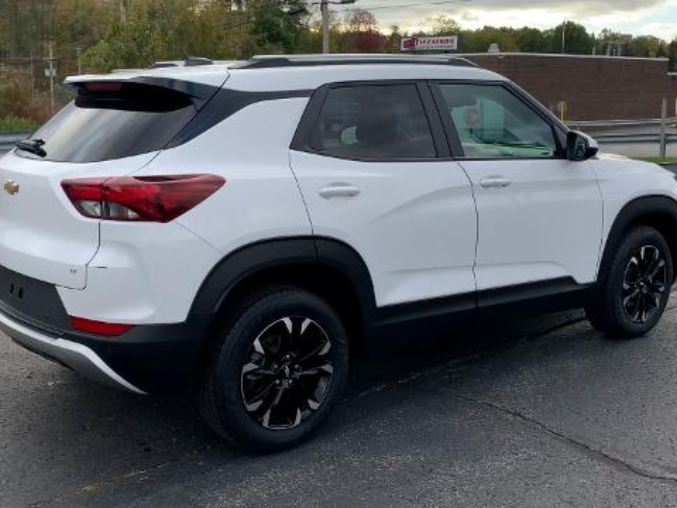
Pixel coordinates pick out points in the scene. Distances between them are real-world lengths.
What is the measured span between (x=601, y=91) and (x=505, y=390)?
213ft

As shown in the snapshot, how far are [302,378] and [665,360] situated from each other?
259cm

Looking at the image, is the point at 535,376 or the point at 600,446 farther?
the point at 535,376

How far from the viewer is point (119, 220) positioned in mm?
3472

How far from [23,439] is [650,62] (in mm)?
71269

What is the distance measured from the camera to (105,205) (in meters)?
3.50

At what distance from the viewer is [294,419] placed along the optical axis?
4.02 metres

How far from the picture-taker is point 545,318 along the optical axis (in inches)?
249

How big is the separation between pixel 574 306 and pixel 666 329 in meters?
1.17

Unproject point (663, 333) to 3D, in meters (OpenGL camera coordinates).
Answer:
(2.27, -0.56, -5.93)

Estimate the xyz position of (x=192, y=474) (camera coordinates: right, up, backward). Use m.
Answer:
(-0.64, -0.97, -3.75)

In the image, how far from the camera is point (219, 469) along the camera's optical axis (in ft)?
12.5

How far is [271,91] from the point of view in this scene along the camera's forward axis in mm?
3950

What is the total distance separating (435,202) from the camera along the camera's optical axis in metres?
4.35

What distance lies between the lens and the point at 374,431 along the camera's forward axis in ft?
13.9

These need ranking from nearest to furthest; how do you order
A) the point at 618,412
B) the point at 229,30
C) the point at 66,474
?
the point at 66,474, the point at 618,412, the point at 229,30

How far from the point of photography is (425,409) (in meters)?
4.51

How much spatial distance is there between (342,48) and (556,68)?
22.0 m

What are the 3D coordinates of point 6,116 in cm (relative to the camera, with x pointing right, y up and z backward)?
(-1105, 458, -2823)

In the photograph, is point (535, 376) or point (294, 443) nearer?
point (294, 443)

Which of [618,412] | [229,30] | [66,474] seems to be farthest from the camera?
[229,30]

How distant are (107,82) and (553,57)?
60.7 meters

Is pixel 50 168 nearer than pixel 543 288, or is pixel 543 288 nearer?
pixel 50 168
